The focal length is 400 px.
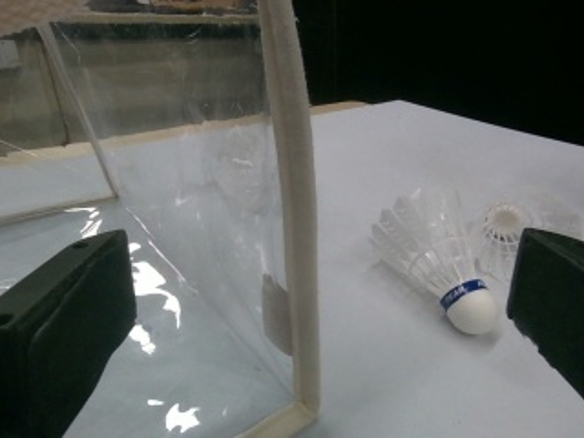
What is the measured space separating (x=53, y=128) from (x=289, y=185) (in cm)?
149.8

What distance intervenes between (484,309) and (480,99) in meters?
0.799

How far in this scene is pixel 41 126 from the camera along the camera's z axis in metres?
1.304

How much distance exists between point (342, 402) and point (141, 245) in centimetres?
16.7

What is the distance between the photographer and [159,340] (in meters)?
0.197

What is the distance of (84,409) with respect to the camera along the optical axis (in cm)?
16.1

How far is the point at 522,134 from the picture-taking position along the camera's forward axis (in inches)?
22.54

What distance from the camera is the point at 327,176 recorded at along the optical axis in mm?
397

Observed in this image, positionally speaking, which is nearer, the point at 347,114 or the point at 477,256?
the point at 477,256

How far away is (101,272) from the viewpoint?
7.3 cm

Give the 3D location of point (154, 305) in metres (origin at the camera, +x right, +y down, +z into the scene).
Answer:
(-0.077, 0.048, 0.218)

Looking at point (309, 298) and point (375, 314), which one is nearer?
point (309, 298)

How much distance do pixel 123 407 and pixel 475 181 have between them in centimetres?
37.8

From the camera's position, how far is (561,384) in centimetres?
19.4

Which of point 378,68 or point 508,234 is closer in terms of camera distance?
point 508,234

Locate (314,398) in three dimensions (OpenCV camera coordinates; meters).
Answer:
(0.009, 0.074, 0.163)

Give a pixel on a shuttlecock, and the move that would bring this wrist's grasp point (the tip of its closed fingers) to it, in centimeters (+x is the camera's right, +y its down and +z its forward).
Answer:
(429, 249), offset (7.2, 1.0, 11.2)

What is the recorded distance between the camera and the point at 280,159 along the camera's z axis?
0.115m
